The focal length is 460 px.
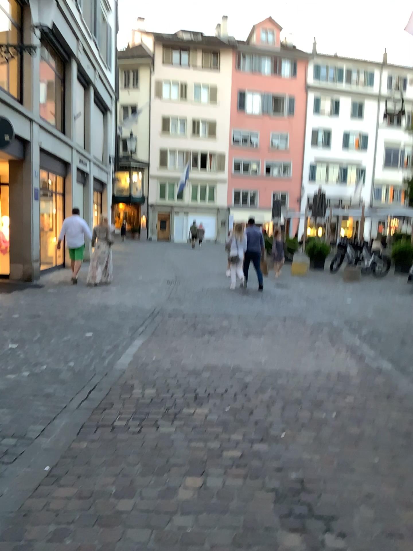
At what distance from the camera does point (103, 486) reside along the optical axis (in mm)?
2445

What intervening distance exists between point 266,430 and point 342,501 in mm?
826

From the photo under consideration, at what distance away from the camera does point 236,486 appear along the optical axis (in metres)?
2.45

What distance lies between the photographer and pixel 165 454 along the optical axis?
2.80 metres

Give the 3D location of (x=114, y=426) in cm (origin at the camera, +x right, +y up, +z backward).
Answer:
(-64, -109, -320)

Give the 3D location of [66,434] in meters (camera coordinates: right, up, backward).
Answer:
(-0.93, -1.11, -3.09)

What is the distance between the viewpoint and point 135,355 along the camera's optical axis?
4.99 metres

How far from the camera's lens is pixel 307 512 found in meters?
2.22

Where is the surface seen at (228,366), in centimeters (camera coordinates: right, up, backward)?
(22, -95, -454)

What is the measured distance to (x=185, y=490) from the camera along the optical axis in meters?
2.40

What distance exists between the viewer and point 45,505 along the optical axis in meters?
2.27

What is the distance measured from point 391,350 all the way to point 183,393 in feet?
7.42

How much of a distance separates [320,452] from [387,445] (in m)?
0.53

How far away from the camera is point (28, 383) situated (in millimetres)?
4027

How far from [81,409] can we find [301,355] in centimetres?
232

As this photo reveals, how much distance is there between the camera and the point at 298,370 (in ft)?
14.1
